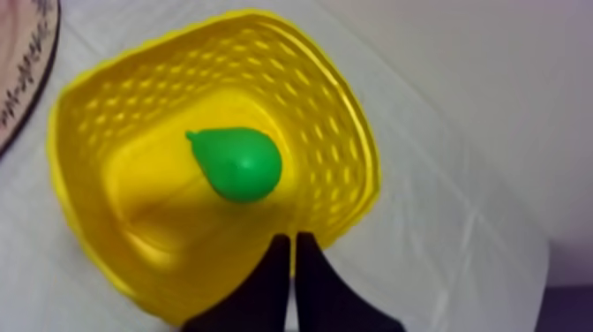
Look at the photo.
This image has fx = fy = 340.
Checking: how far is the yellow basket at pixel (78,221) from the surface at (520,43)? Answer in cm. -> 41.5cm
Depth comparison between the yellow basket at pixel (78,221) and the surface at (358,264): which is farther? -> the surface at (358,264)
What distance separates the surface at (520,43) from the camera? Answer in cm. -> 30.0cm
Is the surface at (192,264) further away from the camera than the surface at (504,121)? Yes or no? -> no
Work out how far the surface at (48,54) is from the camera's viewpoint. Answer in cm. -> 23.3cm
